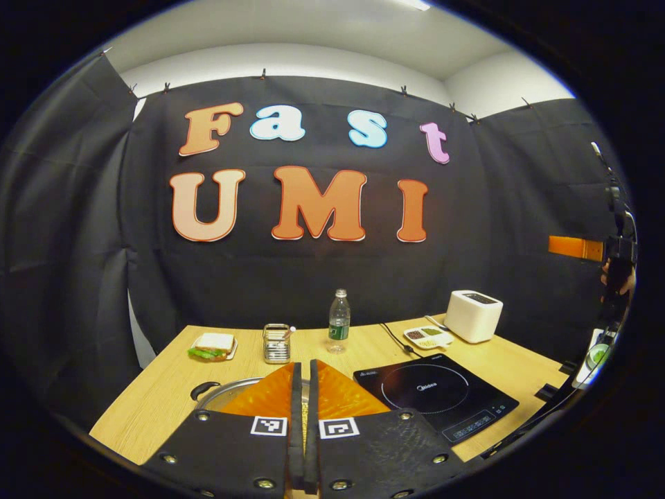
For this image, determine the depth of point [210, 301].
1: 1143 mm
2: 799 mm
2: 799 mm
How much farther off is the white toaster located at [474, 316] than the black handle located at [204, 389]?
1: 647 mm
2: 315 mm
3: 1326 mm
2: 315 mm
What depth would a depth sensor at the camera report for the wooden table located at [165, 395]?
1: 563 mm
2: 292 mm
2: 292 mm
Which is nearest the camera out of the sandwich plate located at [215, 346] and the divided dish located at [427, 337]?
1: the divided dish
2: the sandwich plate
2: the sandwich plate
Work out how far the black induction cooktop located at [436, 395] is from the camera's viewpoint.
1: 172 mm
2: 340 mm
3: 87 mm
4: 44 mm
2: 340 mm
If I'm looking through this camera, how far away is point [147, 172]?
1: 62 mm
2: 136 mm
3: 298 mm
4: 654 mm
4: 654 mm
What's the range from the camera to point [232, 189]?
1: 131 mm
2: 756 mm
3: 422 mm
4: 235 mm
2: 756 mm
distance from camera to point [340, 235]?
1: 849 mm
2: 474 mm
1: 849 mm
